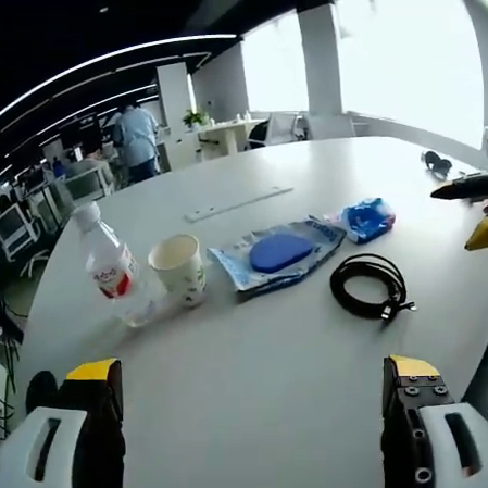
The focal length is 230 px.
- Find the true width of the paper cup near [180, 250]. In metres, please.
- 0.057 m.
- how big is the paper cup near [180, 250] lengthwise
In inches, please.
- 3.7 in.
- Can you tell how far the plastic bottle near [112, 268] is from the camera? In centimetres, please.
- 22.9 cm.
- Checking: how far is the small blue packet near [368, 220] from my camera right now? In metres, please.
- 0.410 m.
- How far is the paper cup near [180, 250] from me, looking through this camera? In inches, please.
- 11.9 in.
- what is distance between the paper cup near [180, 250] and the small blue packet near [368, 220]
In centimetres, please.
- 36.0 cm.
